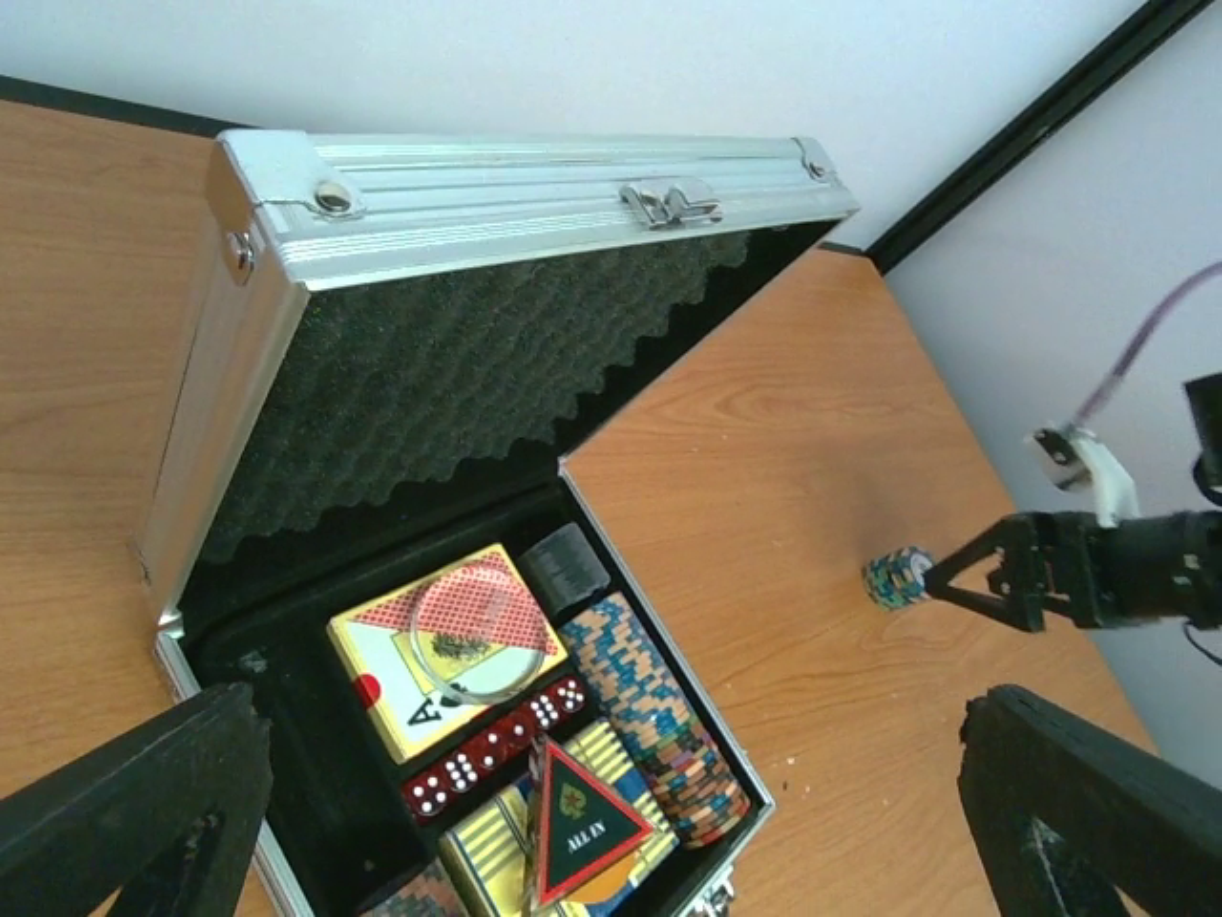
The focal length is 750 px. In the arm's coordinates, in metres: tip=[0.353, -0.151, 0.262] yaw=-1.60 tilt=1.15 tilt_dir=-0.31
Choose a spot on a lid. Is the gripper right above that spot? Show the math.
Lid: pixel (489, 291)
Where the gripper would land: (253, 910)
Gap right in the image: about -0.009 m (measured parallel to the ground, though from here the point appears right of the landing spot)
Gap up in the image: about 0.129 m
Image right, in the arm's axes = (cos(yaw), sin(yaw)) = (cos(-1.60), sin(-1.60)) = (-0.029, -1.000)
Image up, in the arm's axes = (-sin(yaw), cos(yaw)) = (1.000, -0.029)
Move = gap right * image right + gap up * image up = -0.009 * (-0.029, -1.000) + 0.129 * (1.000, -0.029) = (0.129, 0.005) m
Target = tip + move = (0.353, -0.151) + (0.129, 0.005) = (0.482, -0.146) m
Length of the move = sqrt(0.129^2 + 0.005^2) = 0.129 m
Lined up (within 0.02 m)? 0.129 >= 0.02, so no
